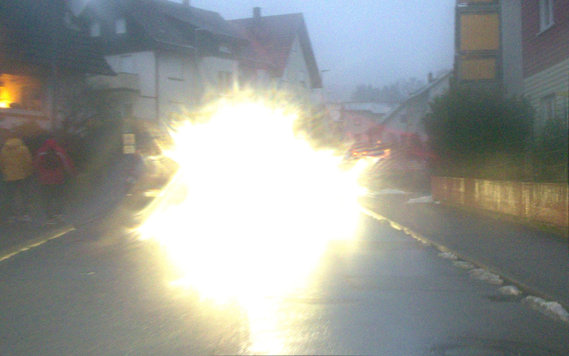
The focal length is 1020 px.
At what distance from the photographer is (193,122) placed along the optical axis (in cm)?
6474

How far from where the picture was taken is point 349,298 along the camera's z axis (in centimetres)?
1102

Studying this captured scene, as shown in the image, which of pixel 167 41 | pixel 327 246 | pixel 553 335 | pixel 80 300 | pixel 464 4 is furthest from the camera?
pixel 167 41

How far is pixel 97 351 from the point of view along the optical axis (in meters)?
7.81

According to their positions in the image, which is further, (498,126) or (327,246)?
(498,126)

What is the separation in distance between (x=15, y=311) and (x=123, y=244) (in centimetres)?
734

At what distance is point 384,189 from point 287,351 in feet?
96.2

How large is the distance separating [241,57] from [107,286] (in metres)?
56.0

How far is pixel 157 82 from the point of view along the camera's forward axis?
62.5 m

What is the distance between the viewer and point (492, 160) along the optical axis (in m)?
23.5

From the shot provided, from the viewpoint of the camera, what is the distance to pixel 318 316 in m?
9.75

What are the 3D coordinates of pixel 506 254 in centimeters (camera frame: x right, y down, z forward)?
(322, 114, 1464)

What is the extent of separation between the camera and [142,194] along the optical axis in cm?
2737

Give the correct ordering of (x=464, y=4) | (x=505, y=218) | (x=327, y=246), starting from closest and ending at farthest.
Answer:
1. (x=327, y=246)
2. (x=505, y=218)
3. (x=464, y=4)

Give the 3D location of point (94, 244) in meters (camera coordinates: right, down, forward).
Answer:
(-3.10, 1.14, 16.69)

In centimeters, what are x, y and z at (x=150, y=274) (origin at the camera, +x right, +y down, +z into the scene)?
(-164, 123, 1262)

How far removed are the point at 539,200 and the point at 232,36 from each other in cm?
4714

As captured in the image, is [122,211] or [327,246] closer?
[327,246]

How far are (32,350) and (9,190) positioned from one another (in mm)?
12691

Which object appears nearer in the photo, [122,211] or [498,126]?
[498,126]

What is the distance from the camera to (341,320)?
31.0 ft

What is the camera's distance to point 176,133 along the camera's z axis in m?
63.3

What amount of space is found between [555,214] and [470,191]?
24.1 ft
